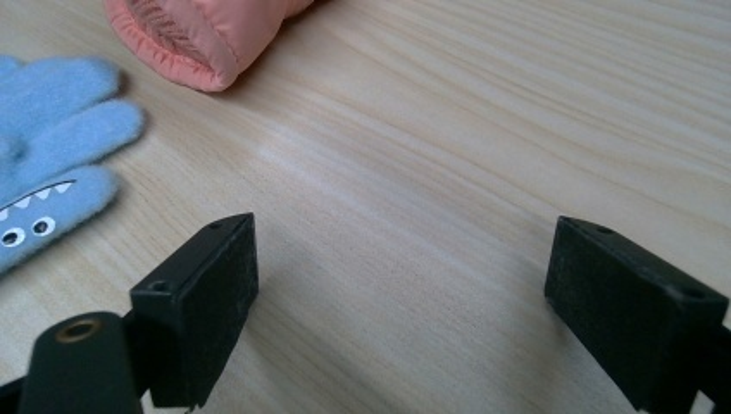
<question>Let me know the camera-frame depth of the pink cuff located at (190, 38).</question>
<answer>It's about 112 millimetres away.</answer>
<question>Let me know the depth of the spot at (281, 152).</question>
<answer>It's about 128 millimetres away.</answer>
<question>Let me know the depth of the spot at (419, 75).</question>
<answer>It's about 144 millimetres away.</answer>
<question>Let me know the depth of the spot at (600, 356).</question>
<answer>It's about 74 millimetres away.</answer>
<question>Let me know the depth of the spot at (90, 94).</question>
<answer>It's about 136 millimetres away.</answer>
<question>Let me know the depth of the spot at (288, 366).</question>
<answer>It's about 96 millimetres away.</answer>
